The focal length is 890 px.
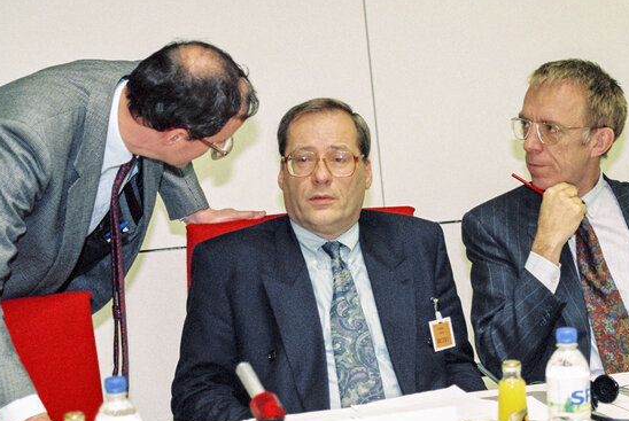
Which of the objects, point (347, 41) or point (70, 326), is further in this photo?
point (347, 41)

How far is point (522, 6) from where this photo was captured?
3619 millimetres

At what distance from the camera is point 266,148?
137 inches

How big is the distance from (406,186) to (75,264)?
59.9 inches

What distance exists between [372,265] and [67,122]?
2.92 ft

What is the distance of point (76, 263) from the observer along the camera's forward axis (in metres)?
2.50

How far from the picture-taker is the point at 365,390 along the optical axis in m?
2.31

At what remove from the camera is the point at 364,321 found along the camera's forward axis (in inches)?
93.5

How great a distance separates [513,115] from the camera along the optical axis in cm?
361

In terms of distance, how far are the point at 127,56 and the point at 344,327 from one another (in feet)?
5.07

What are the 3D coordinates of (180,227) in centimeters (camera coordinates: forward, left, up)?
(343, 51, -7)

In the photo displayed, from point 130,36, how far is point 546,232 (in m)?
1.74

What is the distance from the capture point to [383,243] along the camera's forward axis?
2.52 metres

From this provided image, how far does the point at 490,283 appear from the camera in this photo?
2579mm

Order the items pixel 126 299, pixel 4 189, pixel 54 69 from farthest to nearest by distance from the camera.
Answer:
pixel 126 299 → pixel 54 69 → pixel 4 189

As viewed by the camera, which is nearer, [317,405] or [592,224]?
[317,405]

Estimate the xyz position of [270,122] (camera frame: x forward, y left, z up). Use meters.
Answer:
(3.46, 0.17, 0.34)

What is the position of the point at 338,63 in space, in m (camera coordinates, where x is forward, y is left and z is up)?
(3.49, -0.09, 0.58)

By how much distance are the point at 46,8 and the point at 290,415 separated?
2036 millimetres

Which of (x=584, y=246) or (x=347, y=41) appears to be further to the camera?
(x=347, y=41)

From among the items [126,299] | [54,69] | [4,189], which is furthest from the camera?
[126,299]

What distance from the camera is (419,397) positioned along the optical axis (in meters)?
1.99

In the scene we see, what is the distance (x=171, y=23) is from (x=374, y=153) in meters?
0.93
